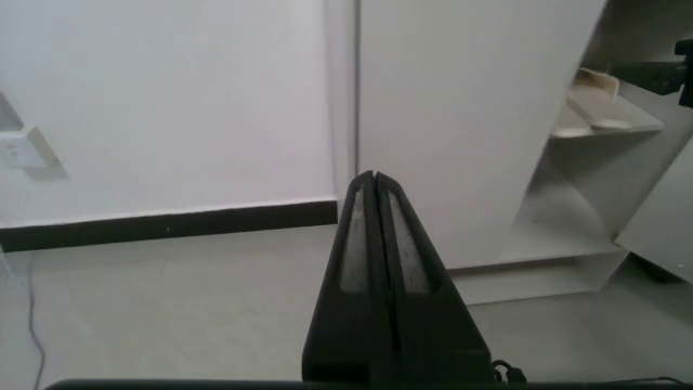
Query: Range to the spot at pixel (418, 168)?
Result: Around 39.0 cm.
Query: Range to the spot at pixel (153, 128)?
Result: Around 56.4 cm.
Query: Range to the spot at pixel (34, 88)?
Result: Around 50.6 cm.
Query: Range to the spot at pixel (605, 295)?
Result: Around 64.2 cm.
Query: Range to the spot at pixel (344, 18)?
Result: Around 27.8 cm.
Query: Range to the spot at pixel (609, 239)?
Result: Around 55.9 cm.
